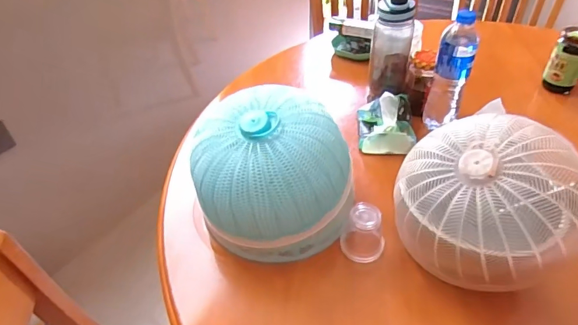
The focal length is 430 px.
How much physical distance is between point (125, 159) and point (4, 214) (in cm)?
43.5

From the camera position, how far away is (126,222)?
1636 millimetres

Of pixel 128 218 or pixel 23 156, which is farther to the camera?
pixel 128 218

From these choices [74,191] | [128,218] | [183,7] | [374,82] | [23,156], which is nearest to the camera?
[374,82]

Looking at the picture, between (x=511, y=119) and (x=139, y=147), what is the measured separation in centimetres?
139.5

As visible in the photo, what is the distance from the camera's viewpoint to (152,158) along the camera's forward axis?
1677mm

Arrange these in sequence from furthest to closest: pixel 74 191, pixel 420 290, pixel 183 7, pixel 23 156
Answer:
pixel 183 7, pixel 74 191, pixel 23 156, pixel 420 290

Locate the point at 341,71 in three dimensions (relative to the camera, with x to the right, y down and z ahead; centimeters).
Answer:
(13.4, -23.2, 108.2)

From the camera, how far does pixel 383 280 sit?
2.020ft

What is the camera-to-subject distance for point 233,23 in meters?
2.655

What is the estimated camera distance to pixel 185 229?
0.691 metres

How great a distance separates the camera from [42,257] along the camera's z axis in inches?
55.71

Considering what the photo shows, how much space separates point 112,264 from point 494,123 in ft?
4.803

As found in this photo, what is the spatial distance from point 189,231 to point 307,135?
0.265 metres

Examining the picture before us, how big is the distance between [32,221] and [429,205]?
1313mm

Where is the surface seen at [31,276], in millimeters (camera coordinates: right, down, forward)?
(-327, 145, 540)

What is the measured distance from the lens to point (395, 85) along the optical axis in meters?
0.878

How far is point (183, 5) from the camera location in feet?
8.056

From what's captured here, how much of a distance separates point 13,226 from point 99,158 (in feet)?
1.142

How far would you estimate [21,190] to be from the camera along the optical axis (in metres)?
1.329

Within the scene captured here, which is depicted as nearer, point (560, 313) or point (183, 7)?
point (560, 313)

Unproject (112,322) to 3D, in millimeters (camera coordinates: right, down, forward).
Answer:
(-654, 594, 1573)

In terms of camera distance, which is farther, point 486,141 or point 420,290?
point 420,290
